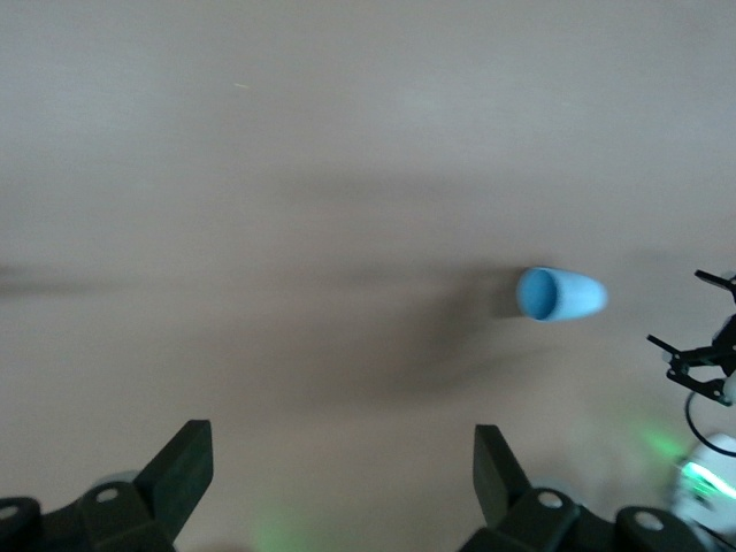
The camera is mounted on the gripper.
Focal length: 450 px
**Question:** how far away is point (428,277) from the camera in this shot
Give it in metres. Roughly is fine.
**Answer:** Around 0.61 metres.

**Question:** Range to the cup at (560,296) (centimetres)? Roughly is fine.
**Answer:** It's about 62 centimetres away.

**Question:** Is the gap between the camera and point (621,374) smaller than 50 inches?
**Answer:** yes

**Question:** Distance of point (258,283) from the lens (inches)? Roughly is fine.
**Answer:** Point (258,283) sits about 21 inches away.

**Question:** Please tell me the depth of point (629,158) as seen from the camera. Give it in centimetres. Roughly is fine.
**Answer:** It's roughly 67 centimetres from the lens.

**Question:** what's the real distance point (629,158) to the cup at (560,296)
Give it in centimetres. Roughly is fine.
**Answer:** 25 centimetres

